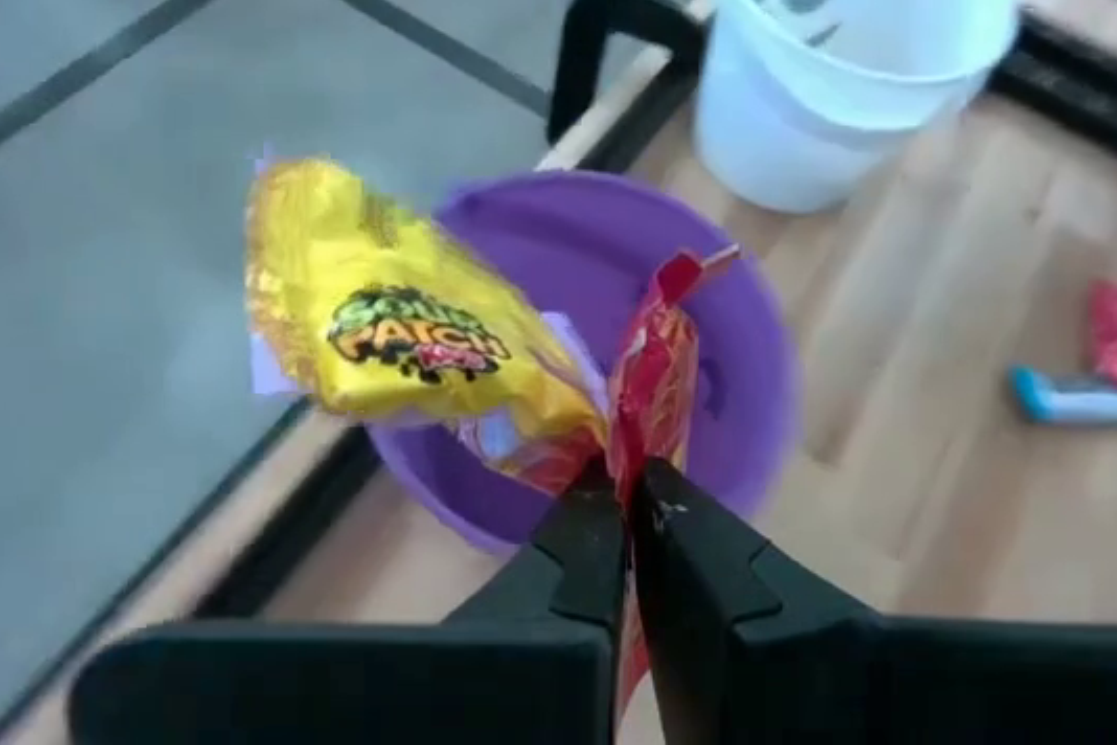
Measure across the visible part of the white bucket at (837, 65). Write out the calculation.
Real span ≈ 13.8 cm
Edge pixels: (697, 102), (969, 102)
Apparent span = 969 - 697 = 272 px
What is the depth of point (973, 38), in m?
0.332
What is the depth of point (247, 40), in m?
1.547
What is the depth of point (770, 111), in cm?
34.0
